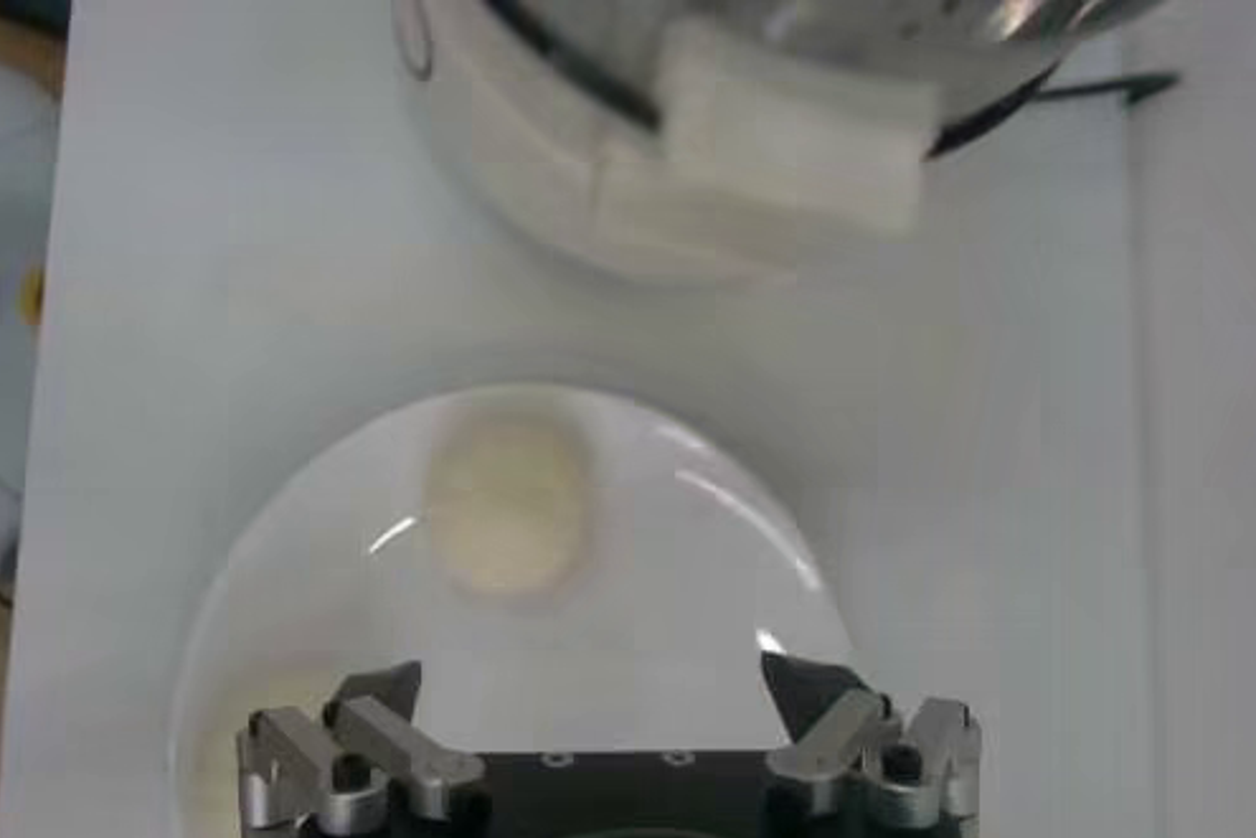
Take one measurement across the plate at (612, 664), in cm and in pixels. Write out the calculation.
Real span ≈ 28.7 cm
Opposite edges: (173, 726), (780, 508)
Span in the image = √((780 − 173)² + (726 − 508)²) = 645 px
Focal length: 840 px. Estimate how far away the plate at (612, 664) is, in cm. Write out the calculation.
Distance = focal length × real span / span in the image = 840 × 28.7 / 645 = 37.4 cm
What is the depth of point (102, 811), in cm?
35.9
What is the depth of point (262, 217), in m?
0.398
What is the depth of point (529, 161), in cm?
35.1
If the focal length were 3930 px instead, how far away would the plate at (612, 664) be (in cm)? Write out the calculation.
Distance = focal length × real span / span in the image = 3930 × 28.7 / 645 = 174.9 cm
